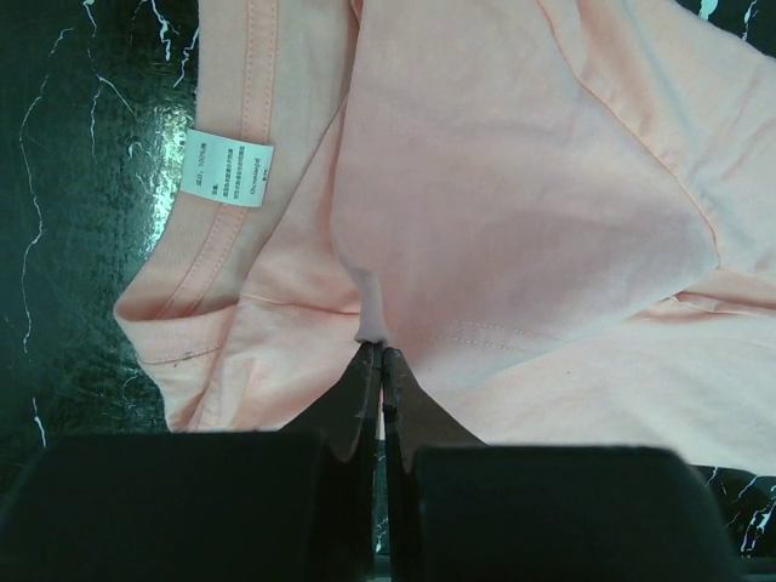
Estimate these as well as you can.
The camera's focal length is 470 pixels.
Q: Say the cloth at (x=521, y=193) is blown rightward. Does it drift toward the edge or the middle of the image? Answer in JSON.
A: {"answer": "the edge"}
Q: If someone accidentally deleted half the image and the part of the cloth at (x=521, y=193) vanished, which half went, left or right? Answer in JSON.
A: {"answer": "right"}
